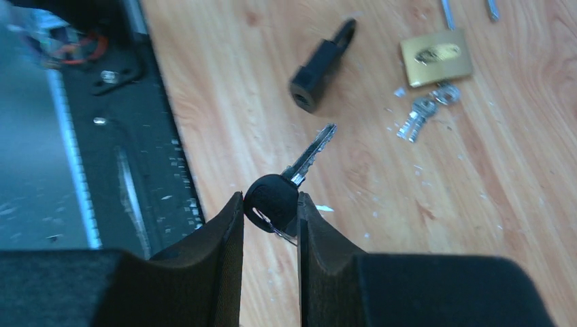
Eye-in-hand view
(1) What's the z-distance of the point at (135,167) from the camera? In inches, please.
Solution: 12.6 inches.
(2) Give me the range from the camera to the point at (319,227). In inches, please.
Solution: 3.8 inches.
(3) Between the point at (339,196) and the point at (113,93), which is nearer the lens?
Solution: The point at (339,196).
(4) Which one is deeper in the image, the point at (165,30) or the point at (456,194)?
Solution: The point at (165,30).
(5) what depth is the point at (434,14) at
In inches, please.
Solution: 11.1 inches.
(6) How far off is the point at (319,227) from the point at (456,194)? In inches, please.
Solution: 8.6 inches.
